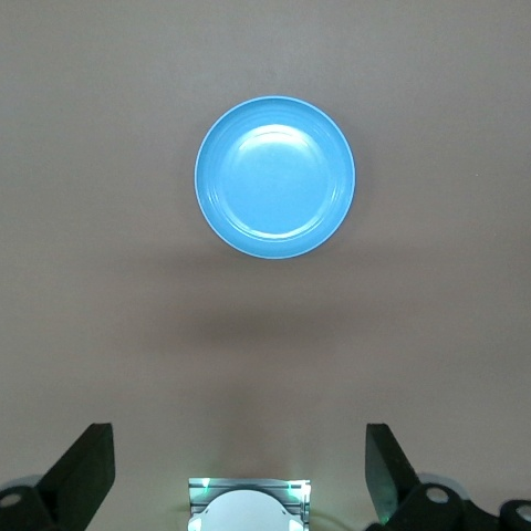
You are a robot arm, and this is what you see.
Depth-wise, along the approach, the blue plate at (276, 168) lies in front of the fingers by 15.4 in.
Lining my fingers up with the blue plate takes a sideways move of 0.8 in right.
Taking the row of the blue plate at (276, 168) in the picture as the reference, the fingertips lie below it.
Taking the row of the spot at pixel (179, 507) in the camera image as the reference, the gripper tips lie above it.
